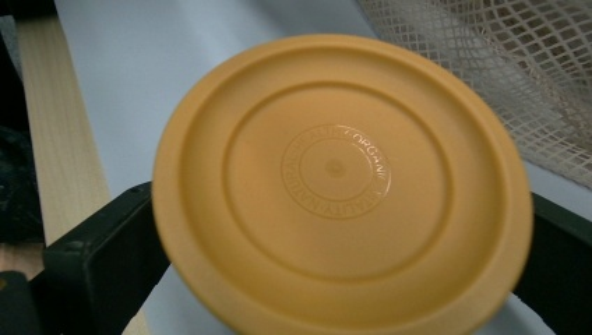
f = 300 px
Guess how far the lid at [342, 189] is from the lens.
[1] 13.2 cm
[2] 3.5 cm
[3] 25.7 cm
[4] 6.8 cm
4
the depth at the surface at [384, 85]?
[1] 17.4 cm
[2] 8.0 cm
2
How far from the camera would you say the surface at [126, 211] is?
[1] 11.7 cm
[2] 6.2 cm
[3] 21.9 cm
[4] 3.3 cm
2
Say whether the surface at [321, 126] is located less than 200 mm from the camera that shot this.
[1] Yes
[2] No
1
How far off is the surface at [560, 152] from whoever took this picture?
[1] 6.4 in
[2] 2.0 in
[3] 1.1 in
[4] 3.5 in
1
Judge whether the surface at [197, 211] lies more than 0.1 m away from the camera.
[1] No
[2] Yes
1
